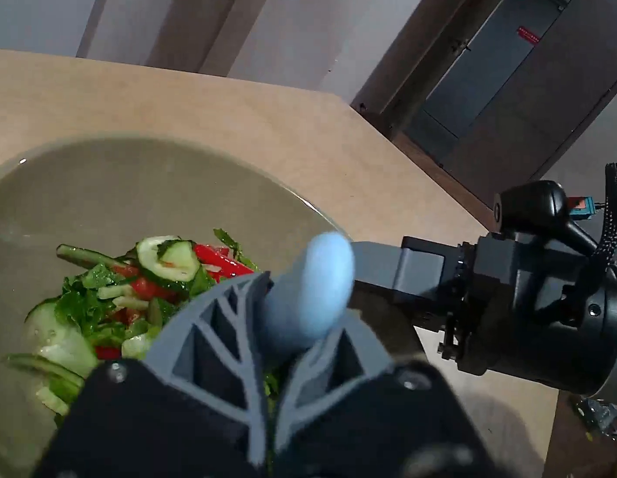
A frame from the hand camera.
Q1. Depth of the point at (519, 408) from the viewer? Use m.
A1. About 0.427 m

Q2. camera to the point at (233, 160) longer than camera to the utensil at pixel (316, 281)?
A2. Yes

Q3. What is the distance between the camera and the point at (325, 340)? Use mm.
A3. About 102 mm

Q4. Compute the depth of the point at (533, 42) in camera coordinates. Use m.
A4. About 3.505 m

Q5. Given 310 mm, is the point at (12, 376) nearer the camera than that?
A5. Yes

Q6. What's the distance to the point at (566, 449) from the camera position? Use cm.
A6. About 189.9 cm

